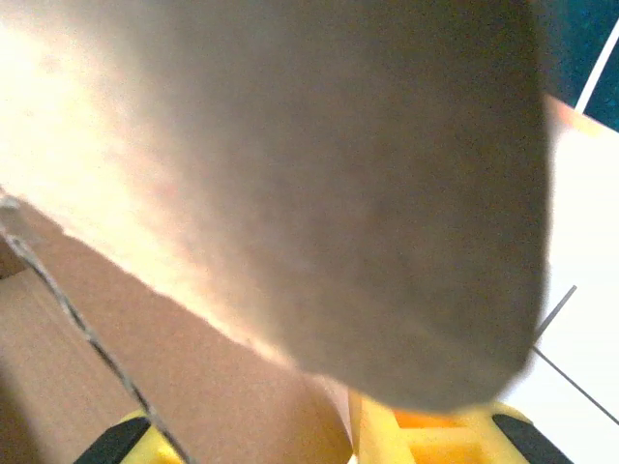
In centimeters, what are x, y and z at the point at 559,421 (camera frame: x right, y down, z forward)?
(14.7, 11.0, 22.3)

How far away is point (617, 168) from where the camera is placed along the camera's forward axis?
27.2 centimetres

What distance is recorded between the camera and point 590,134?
277mm

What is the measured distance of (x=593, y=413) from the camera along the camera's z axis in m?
0.232

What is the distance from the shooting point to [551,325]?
0.277 m

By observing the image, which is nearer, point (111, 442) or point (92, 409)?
point (111, 442)

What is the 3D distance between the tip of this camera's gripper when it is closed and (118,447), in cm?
4.8

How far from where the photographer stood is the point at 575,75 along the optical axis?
272 mm

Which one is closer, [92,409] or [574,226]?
[92,409]

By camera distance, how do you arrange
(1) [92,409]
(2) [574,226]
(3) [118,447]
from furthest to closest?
(2) [574,226], (1) [92,409], (3) [118,447]

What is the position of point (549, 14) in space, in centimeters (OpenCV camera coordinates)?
(17.3, -15.9, 27.2)

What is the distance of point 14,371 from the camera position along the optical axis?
6.76 inches

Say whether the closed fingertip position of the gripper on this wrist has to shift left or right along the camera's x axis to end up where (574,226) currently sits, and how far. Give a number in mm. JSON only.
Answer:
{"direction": "right", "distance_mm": 211}

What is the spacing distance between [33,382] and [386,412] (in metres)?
0.178

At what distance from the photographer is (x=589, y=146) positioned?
0.916 feet

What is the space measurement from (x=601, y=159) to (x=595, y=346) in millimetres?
135

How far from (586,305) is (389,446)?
32.3cm

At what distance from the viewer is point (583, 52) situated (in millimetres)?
264

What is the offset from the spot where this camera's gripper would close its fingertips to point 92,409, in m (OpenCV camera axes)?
(-0.099, 0.043, 0.076)

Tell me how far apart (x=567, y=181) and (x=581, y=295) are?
0.309 ft

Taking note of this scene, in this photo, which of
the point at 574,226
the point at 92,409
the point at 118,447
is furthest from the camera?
the point at 574,226

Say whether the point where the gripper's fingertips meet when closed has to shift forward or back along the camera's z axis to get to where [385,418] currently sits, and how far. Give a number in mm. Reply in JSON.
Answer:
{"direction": "back", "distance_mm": 31}

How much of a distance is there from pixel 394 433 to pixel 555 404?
232mm

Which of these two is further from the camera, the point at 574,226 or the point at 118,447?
the point at 574,226

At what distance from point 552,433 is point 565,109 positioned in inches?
8.83

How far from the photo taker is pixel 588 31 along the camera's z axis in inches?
10.20

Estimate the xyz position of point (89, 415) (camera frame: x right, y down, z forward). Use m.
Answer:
(-0.097, 0.079, 0.167)
